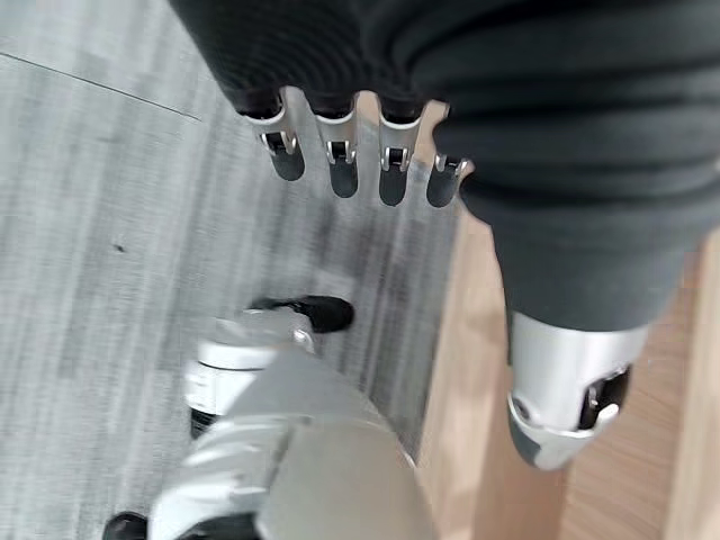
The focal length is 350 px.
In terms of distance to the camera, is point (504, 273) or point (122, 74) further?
point (122, 74)

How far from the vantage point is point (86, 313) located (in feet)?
1.758

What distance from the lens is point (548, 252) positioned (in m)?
0.065

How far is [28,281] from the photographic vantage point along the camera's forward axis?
20.20 inches

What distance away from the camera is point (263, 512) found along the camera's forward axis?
109 mm

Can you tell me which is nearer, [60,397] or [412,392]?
[60,397]

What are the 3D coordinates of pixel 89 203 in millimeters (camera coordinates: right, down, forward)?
(-420, -131, 535)

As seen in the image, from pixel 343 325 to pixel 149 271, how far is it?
0.330 m

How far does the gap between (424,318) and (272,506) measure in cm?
63.4

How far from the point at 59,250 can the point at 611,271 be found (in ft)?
2.237

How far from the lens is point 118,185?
0.547m

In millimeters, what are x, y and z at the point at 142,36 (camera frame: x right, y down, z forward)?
(-352, -394, 552)

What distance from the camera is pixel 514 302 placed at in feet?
0.257

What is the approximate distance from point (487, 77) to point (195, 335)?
61.8cm

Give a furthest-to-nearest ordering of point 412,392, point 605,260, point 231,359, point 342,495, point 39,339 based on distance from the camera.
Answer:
point 412,392, point 39,339, point 231,359, point 342,495, point 605,260

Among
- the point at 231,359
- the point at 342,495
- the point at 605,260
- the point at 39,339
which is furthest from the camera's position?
the point at 39,339

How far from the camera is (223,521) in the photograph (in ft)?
0.352

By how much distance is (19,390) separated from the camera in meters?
0.510

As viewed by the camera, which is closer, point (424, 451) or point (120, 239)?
point (120, 239)

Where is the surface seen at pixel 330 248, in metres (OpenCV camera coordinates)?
(-0.072, -0.078, 0.653)

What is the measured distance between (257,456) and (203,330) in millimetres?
508

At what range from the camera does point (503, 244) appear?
7.2cm

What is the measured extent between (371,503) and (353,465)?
0.056 feet
